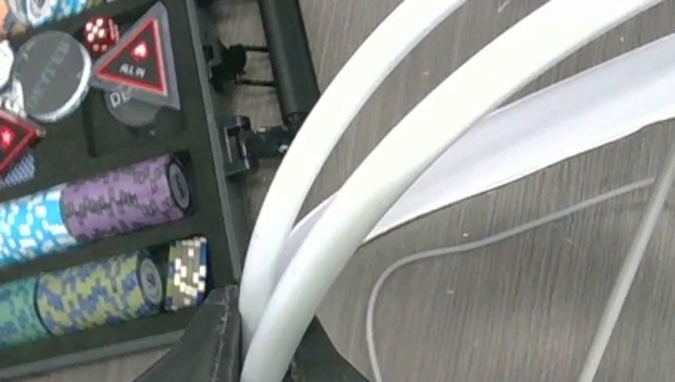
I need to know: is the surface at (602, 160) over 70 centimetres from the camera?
nope
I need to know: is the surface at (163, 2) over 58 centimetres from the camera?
nope
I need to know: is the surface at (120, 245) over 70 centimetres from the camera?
nope
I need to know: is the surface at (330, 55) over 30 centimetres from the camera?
yep
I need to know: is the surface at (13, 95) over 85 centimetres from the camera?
nope
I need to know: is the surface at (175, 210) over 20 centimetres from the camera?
yep
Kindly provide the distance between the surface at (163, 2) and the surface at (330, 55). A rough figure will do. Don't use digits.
eleven centimetres
